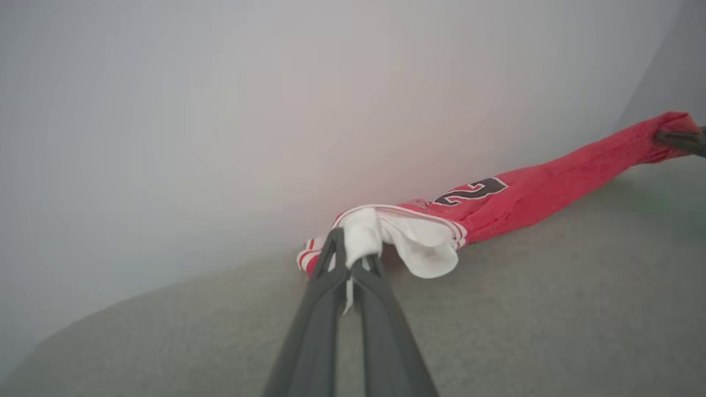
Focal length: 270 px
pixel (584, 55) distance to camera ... 37.8 centimeters
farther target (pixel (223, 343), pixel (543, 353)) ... pixel (223, 343)
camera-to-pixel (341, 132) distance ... 36.7 centimeters
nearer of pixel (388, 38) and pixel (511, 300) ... pixel (511, 300)
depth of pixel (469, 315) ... 19.9 centimeters
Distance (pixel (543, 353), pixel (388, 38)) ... 33.3 centimeters
